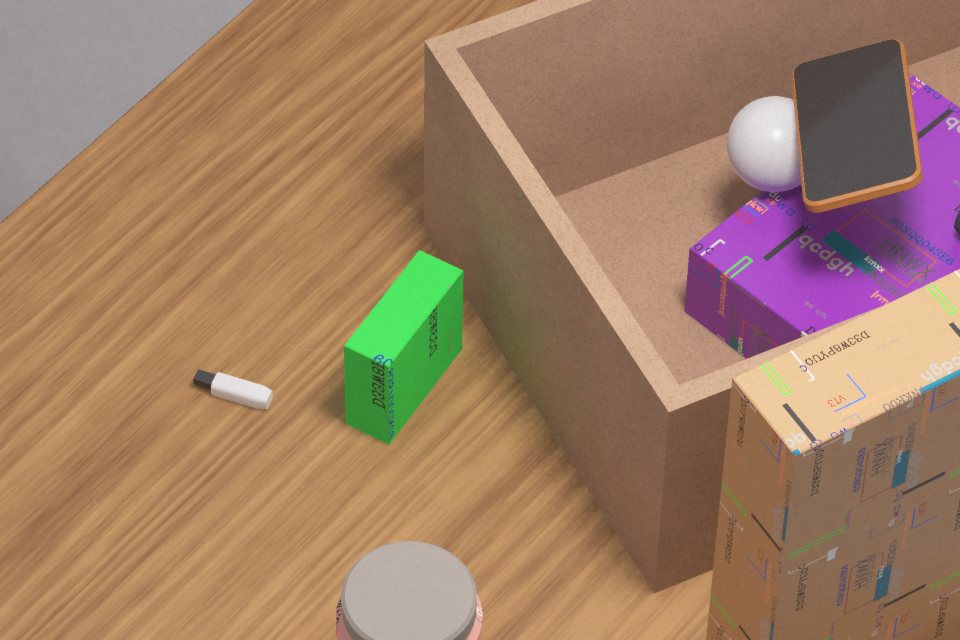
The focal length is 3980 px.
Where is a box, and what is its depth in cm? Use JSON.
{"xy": [403, 347], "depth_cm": 228.1}
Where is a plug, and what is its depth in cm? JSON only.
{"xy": [234, 389], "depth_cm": 234.0}
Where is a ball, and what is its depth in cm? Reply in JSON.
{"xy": [766, 144], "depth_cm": 233.1}
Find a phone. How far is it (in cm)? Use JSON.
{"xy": [855, 126], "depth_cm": 229.9}
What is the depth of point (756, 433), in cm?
201.7
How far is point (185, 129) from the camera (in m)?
2.482
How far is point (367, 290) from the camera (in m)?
2.403
